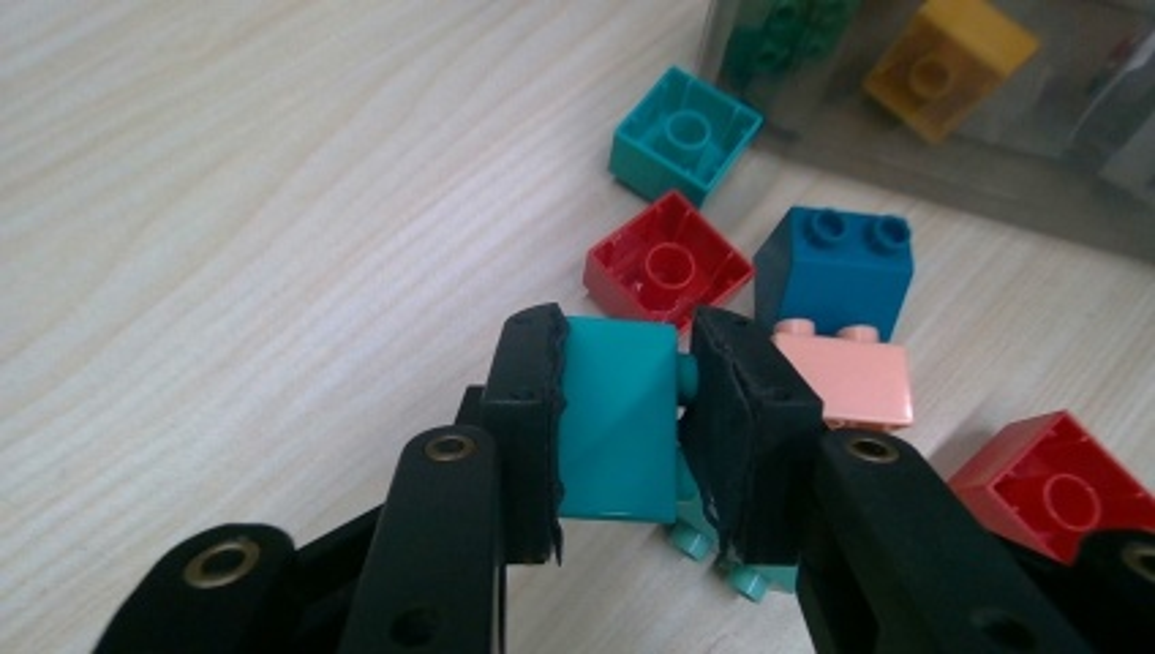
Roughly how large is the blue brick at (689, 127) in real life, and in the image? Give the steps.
Real size: about 3.7 cm
Endpoints: (640, 192), (718, 90)
Size in pixels = sqrt((718 - 640)^2 + (192 - 90)^2) = 128 px
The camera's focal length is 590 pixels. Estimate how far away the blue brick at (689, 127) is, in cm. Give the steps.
Distance = focal length * real size / size in pixels = 590 * 3.7 / 128 = 17.1 cm
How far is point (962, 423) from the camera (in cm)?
16.6
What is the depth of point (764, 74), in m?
0.17
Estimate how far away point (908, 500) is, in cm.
6.3
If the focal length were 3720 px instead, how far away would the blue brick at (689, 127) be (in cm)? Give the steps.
Distance = focal length * real size / size in pixels = 3720 * 3.7 / 128 = 107.5 cm
